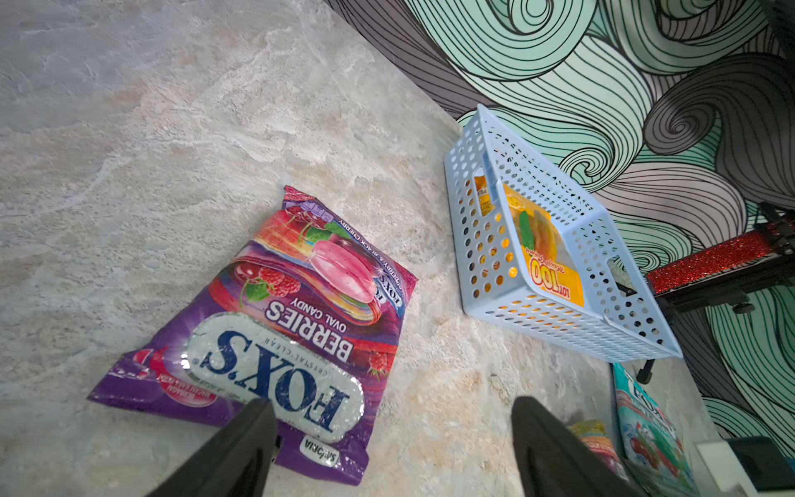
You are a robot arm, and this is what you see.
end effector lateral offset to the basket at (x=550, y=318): Right 16.4 cm.
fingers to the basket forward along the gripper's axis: 16.6 cm.
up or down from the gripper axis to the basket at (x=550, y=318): Down.
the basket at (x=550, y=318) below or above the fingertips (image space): Above.
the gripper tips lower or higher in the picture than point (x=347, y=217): Lower.
